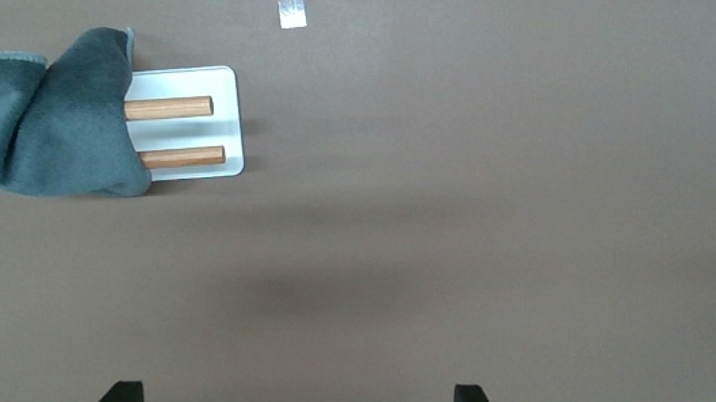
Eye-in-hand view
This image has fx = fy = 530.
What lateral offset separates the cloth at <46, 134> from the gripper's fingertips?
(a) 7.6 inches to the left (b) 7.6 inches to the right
a
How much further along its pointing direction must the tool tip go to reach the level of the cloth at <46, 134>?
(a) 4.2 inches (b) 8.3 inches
b
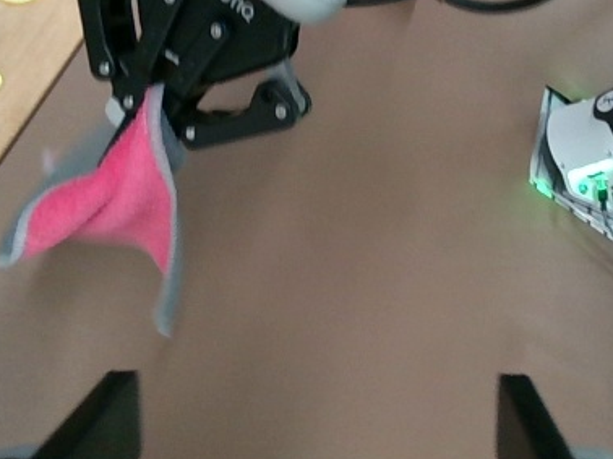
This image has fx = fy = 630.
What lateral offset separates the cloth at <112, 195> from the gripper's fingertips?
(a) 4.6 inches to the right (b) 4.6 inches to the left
b
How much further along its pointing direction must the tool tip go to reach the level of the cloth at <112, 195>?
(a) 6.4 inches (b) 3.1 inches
a
